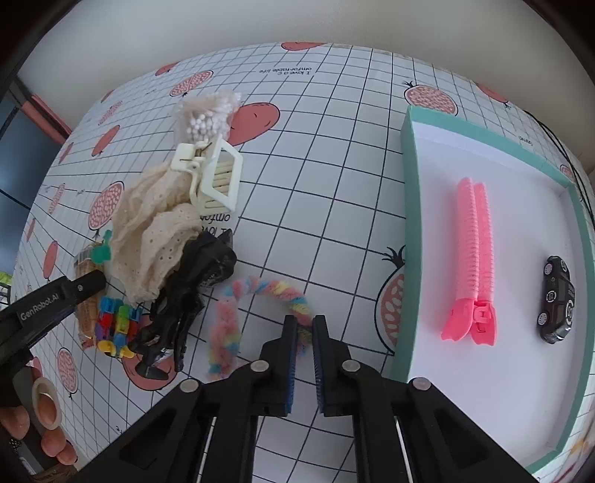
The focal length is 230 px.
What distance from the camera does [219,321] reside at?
13.3 centimetres

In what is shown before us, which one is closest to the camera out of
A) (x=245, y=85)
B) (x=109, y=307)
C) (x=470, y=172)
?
(x=109, y=307)

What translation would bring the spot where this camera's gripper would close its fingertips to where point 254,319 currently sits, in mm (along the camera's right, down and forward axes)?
(-30, -1, 7)

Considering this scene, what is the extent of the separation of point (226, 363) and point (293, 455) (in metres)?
0.078

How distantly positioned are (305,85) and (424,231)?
0.195 metres

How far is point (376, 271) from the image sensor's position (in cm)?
13.5

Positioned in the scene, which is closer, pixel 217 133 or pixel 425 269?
pixel 425 269

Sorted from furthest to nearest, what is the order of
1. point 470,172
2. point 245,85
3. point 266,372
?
point 245,85 → point 470,172 → point 266,372

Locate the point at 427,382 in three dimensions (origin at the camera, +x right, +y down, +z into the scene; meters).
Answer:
(0.045, 0.043, 0.065)

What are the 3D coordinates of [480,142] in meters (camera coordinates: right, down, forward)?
(0.157, -0.106, 0.134)

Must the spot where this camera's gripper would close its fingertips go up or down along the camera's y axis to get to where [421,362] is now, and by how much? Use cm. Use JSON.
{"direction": "down", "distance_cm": 2.4}

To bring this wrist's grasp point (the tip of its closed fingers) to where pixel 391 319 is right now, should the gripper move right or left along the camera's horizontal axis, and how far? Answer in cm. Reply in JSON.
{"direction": "right", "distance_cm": 5.3}

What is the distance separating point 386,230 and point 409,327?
6.5 centimetres

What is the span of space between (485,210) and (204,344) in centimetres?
20.4

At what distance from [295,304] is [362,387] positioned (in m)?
0.073

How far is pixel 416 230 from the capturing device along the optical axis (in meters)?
0.115

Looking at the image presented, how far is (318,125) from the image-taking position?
172mm

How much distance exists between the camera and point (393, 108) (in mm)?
171

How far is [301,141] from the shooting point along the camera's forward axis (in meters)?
0.169

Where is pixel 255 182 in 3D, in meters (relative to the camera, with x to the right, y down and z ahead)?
(-0.035, -0.060, 0.162)

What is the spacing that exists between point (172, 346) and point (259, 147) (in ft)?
0.538

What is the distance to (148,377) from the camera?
10.6cm

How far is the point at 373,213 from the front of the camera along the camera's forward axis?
0.476 ft

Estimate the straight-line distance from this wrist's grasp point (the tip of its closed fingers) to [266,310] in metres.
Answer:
0.025

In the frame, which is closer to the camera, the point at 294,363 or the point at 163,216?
the point at 294,363

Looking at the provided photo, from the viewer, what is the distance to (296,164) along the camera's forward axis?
16.3 centimetres
